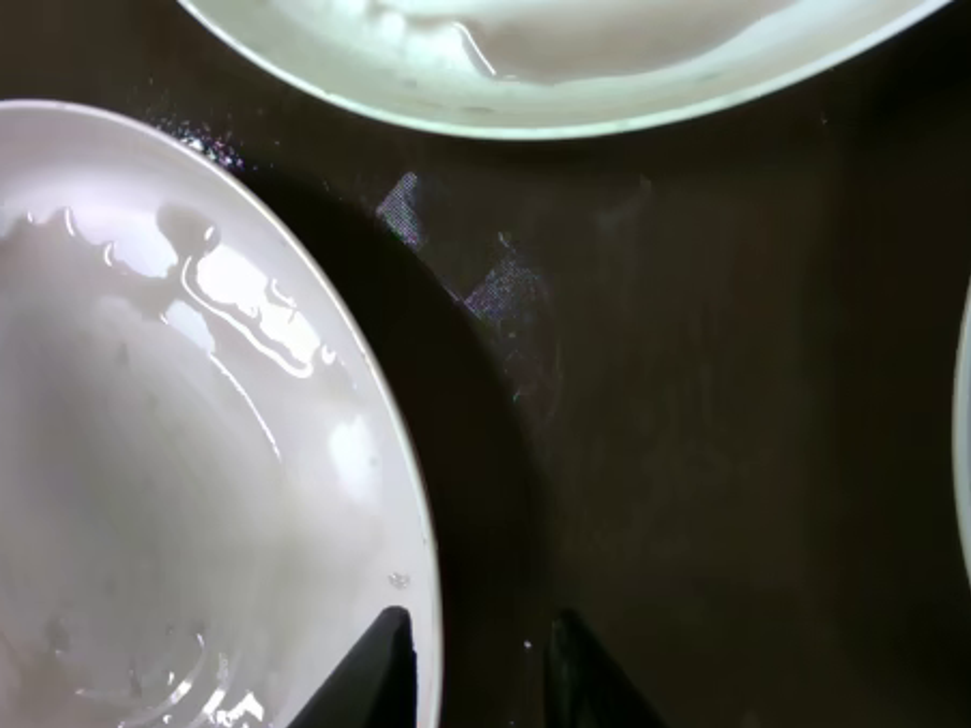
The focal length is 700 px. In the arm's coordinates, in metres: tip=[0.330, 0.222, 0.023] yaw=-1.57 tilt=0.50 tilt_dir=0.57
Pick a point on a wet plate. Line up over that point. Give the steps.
Wet plate: at (114, 537)
Going straight down, the gripper lands at: (527, 578)
Error right in the picture ≈ -0.089 m
Error up in the picture ≈ 0.002 m
Picture right, in the arm's axes = (cos(yaw), sin(yaw)) = (cos(-1.57), sin(-1.57)) = (0.001, -1.000)
Picture up, in the arm's axes = (-sin(yaw), cos(yaw)) = (1.000, 0.001)
Move = error right × picture right + error up × picture up = -0.089 × (0.001, -1.000) + 0.002 × (1.000, 0.001) = (0.002, 0.089) m
New position = tip + move = (0.330, 0.222) + (0.002, 0.089) = (0.332, 0.311) m
Distance to move = √(0.002² + 0.089²) = 0.089 m
Lined up to begin with (within 0.02 m)? 0.089 ≥ 0.02, so no
